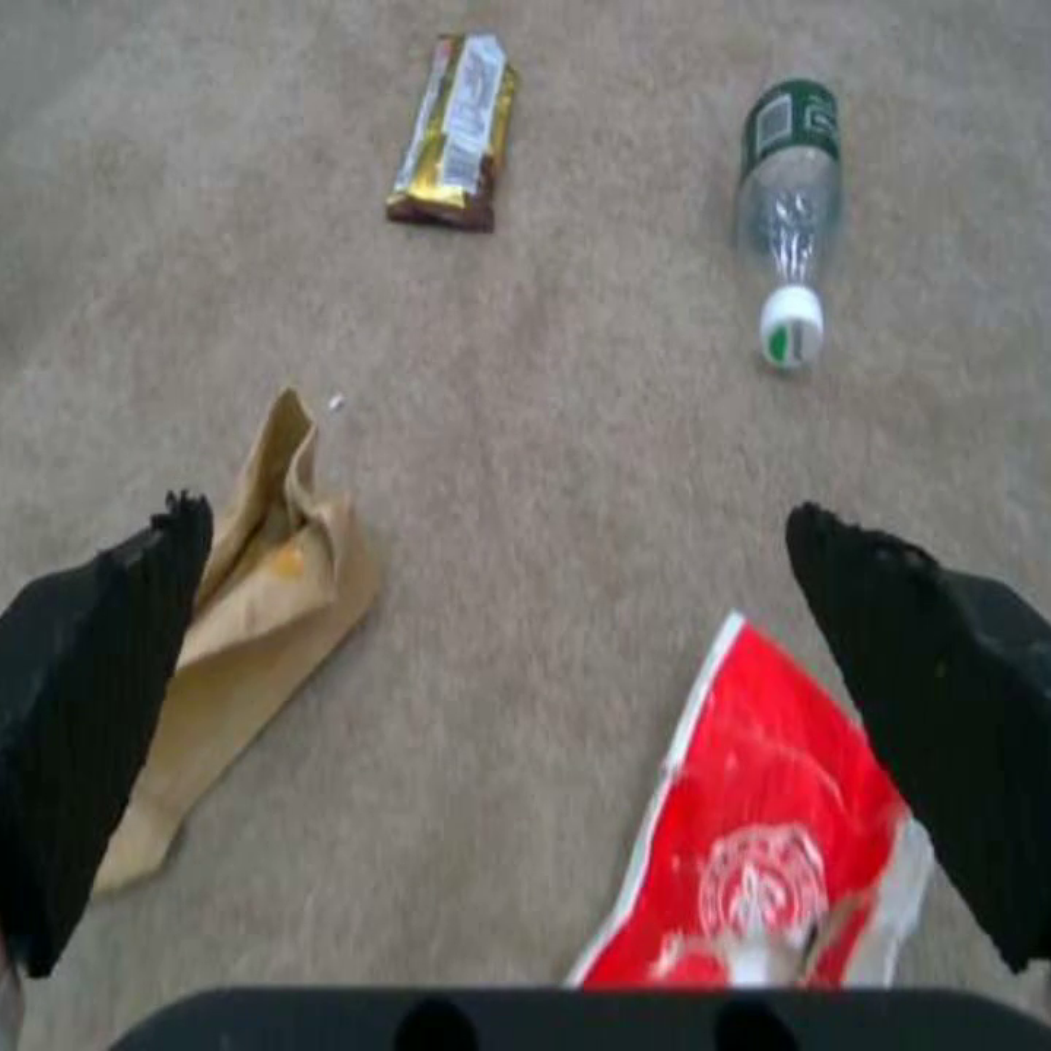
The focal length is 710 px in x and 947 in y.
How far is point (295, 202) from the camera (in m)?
0.495
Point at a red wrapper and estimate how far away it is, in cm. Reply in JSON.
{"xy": [767, 816], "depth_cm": 24.9}
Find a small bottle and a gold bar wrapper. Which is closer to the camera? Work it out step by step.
Small bottle: pixel (788, 205), depth ≈ 41.5 cm
Gold bar wrapper: pixel (454, 130), depth ≈ 49.7 cm
Depths: 41.5 < 49.7
Closer: small bottle
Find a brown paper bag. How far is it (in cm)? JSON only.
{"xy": [247, 628], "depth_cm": 26.7}
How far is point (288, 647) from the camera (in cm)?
29.7
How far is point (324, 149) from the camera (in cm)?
52.7
